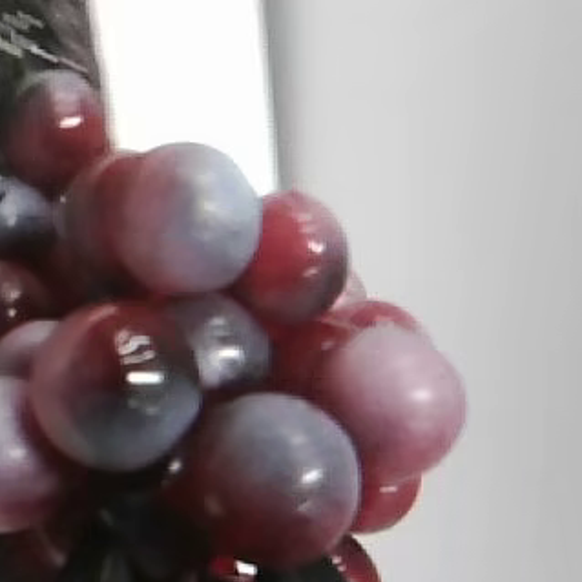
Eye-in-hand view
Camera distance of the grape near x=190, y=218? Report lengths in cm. Roughly 10.6 cm.
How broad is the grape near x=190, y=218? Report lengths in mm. Roughly 17 mm.
